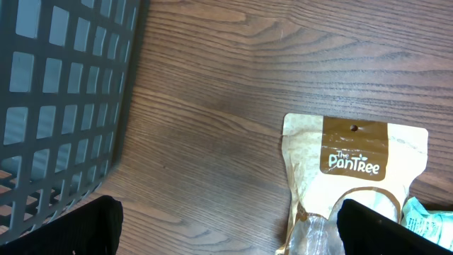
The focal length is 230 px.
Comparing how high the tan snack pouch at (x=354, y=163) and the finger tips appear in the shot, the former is higher.
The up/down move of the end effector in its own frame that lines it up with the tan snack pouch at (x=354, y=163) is 2.8 inches down.
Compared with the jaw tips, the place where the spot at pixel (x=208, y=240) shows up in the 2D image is lower.
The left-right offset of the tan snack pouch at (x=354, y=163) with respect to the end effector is 5.4 inches to the right.
